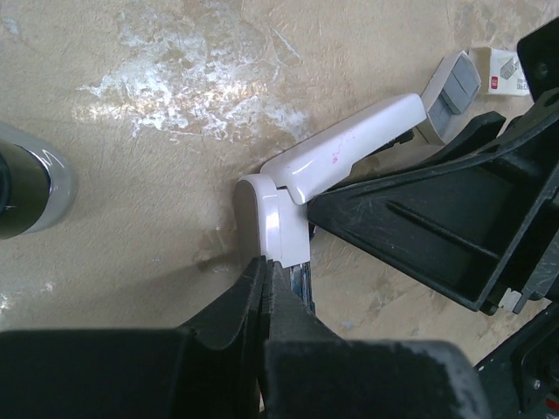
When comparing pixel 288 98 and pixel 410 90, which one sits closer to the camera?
pixel 288 98

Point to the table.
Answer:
(175, 78)

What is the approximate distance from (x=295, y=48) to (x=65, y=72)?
10.6cm

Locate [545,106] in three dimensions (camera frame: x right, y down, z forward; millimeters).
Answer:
(107, -43, 139)

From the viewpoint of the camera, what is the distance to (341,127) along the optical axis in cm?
17.2

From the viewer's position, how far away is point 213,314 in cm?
8.6

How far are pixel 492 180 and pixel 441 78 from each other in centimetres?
10.6

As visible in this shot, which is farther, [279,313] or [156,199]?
[156,199]

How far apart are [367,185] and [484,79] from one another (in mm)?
156

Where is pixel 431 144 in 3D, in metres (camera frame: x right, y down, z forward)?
(0.101, -0.047, 0.234)

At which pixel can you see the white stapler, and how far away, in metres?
(341, 157), 0.163 metres

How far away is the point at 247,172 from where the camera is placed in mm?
172

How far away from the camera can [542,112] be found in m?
0.136

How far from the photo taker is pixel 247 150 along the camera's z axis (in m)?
0.170

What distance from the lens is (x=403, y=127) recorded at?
183 millimetres

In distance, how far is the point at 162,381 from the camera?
0.031 metres

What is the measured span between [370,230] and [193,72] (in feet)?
0.349

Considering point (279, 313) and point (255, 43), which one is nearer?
point (279, 313)

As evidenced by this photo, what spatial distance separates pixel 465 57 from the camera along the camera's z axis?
22.4 centimetres
